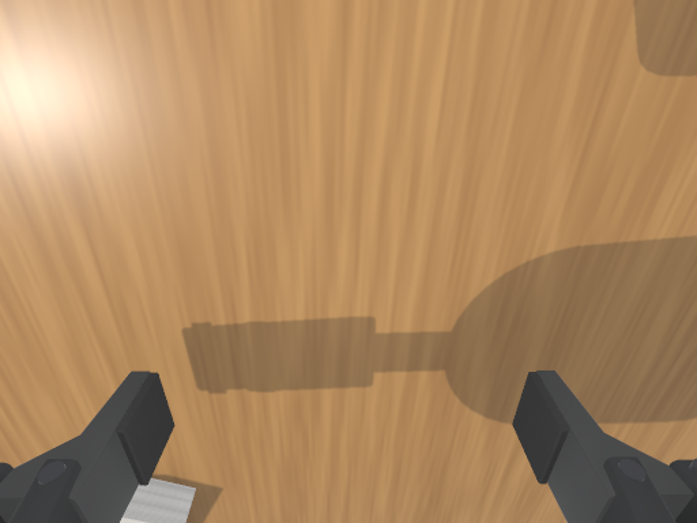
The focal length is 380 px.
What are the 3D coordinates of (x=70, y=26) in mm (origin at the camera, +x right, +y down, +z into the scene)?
(-55, -47, 76)

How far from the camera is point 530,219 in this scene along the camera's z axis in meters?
0.10

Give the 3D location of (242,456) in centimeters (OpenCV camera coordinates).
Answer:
(-4.0, 7.4, 14.5)

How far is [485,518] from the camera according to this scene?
17.3 centimetres

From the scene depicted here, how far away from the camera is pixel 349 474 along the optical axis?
0.15 m

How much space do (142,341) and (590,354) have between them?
14.3cm

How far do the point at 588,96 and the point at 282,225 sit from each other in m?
0.08

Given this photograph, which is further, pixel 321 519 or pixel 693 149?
pixel 321 519

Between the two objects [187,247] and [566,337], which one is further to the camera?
[566,337]

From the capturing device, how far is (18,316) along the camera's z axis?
10.9 cm

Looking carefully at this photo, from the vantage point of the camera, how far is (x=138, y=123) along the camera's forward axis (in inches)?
3.36

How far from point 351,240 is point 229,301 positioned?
40 millimetres

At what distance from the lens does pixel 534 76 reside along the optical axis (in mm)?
84

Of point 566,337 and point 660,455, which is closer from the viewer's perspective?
point 566,337

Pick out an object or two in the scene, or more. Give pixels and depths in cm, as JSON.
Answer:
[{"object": "block", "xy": [159, 503], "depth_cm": 14.3}]

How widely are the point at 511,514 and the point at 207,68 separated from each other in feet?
0.68

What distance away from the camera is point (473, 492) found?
163 mm

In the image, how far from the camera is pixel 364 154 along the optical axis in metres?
0.09
